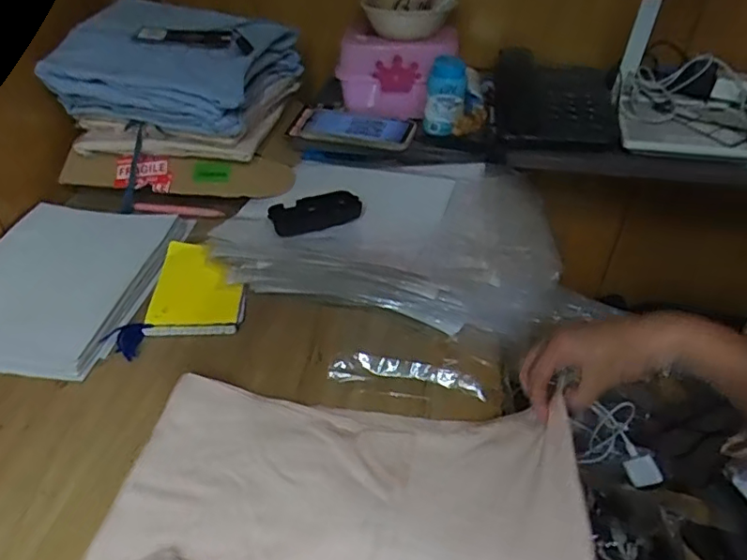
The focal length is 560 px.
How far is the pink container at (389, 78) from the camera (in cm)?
80.8
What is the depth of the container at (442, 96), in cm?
76.4
